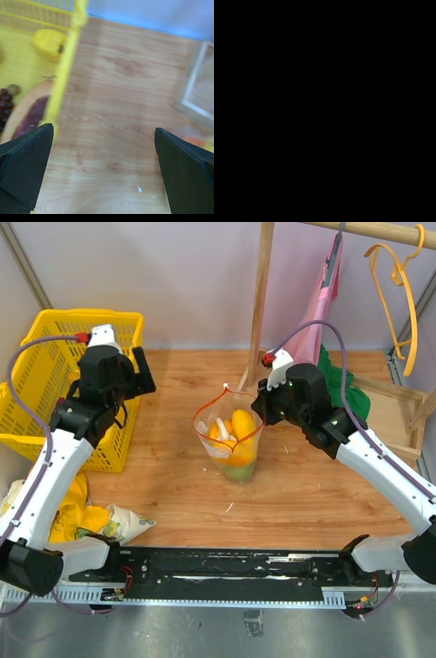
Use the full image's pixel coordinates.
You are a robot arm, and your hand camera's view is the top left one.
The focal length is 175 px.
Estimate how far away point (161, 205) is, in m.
0.420
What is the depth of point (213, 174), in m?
0.069
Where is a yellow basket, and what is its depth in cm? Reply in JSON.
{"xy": [66, 75], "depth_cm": 22.1}
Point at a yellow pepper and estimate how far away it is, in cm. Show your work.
Location: (50, 43)
Edge pixels: (43, 55), (53, 29)
Size in pixels = √((53 - 43)² + (55 - 29)²) = 28 px
Real size ≈ 6.8 cm
Distance from the camera = focal length · real size / size in pixels = 175 · 6.8 / 28 = 42.5 cm
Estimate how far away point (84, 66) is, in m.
0.483
